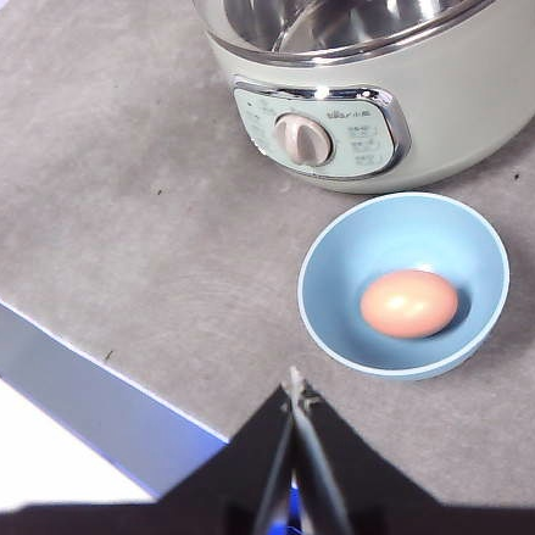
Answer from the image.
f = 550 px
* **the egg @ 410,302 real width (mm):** 42
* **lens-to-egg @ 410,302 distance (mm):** 327
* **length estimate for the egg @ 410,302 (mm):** 59
